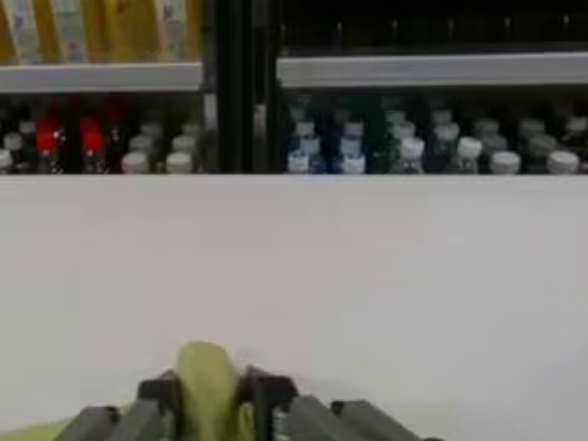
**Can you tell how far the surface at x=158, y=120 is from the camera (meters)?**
Approx. 1.048 m.

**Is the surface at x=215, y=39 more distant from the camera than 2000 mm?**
Nope.

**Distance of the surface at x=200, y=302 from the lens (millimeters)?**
Approx. 271 mm.

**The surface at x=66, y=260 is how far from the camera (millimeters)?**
Approx. 295 mm.

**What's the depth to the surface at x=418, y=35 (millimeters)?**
Approx. 862 mm.

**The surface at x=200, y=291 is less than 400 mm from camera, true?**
Yep.

